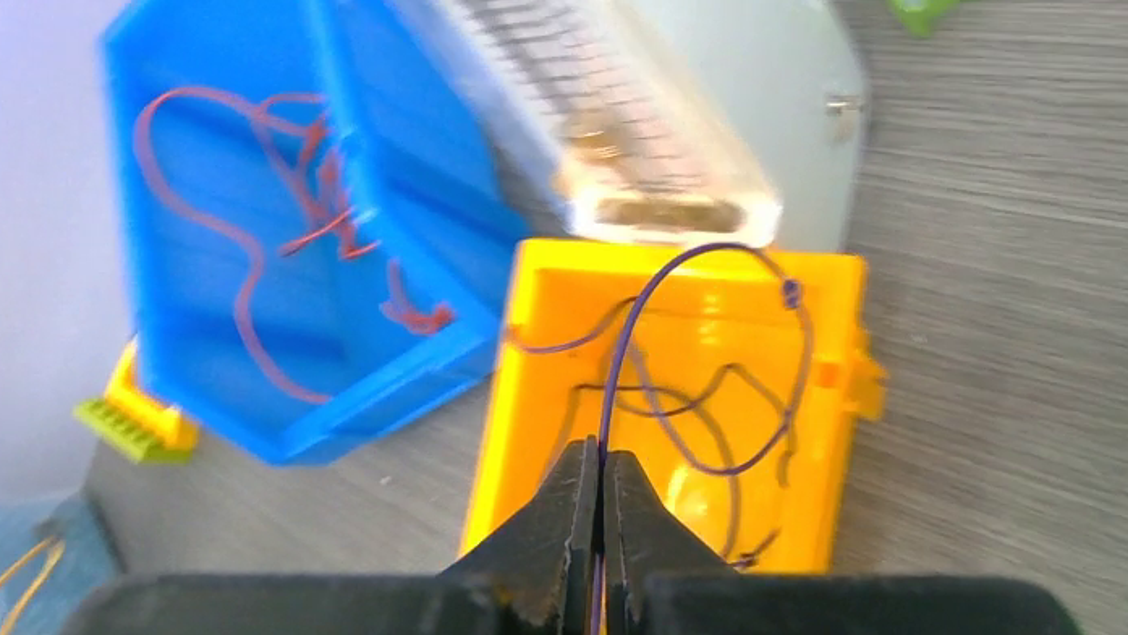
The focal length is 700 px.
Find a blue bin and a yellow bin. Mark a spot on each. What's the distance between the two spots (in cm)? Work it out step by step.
Blue bin: pixel (250, 42), depth ~ 36.8 cm
Yellow bin: pixel (717, 323), depth ~ 29.3 cm
Difference in the image plane ~ 28.3 cm
Depth difference = 36.8 - 29.3 = 7.5 cm
Straight-line distance = sqrt(difference in the image plane**2 + depth difference**2) = sqrt(28.3**2 + 7.5**2) = 29.3 cm
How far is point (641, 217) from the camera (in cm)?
24.4
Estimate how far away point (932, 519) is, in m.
0.249
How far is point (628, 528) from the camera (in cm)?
9.5
